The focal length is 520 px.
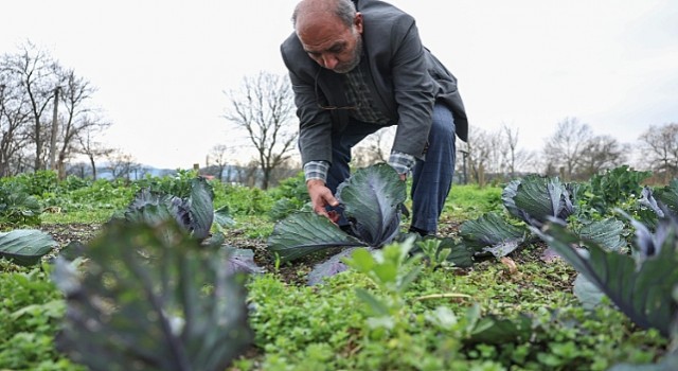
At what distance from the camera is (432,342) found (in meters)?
1.25

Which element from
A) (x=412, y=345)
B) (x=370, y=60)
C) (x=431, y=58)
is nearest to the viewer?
(x=412, y=345)

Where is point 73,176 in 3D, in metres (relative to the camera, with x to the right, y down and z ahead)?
(-7.62, -0.26, 14.88)

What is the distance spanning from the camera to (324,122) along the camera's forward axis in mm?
3537

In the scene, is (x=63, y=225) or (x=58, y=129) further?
(x=58, y=129)

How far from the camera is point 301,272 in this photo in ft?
7.97

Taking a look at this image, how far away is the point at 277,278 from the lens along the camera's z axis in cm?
213

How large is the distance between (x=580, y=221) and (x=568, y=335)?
1.89 meters

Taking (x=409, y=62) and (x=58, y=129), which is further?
(x=58, y=129)

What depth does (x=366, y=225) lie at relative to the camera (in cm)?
256

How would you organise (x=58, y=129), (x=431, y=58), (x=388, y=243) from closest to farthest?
(x=388, y=243) → (x=431, y=58) → (x=58, y=129)

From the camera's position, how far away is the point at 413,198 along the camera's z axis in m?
3.52

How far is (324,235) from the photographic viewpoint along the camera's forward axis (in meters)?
2.55

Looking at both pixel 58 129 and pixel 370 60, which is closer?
pixel 370 60

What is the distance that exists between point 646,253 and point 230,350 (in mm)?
945

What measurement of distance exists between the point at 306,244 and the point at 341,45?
1.13 m

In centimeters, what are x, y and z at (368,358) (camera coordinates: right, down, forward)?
(7, 39, 117)

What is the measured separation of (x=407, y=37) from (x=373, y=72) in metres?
0.29

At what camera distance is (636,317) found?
119 centimetres

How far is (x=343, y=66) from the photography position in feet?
10.2

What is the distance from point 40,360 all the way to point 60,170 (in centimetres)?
2412

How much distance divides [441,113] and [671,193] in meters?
1.41

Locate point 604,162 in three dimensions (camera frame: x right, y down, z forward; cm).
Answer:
(2725, -234, 5316)
